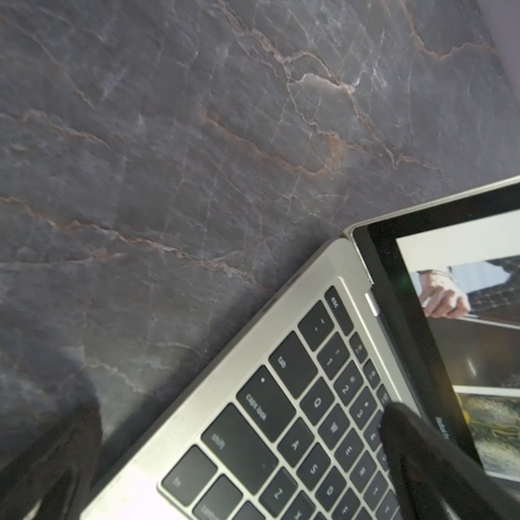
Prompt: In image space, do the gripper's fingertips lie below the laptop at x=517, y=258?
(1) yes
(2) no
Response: 1

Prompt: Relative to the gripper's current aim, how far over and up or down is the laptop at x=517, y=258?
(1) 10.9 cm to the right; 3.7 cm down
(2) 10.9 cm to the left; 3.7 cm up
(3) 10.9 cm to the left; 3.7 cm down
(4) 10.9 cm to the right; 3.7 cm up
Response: 4

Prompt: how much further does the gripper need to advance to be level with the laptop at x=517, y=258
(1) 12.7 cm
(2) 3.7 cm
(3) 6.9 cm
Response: 2

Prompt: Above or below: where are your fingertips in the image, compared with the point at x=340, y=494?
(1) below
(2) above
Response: 2

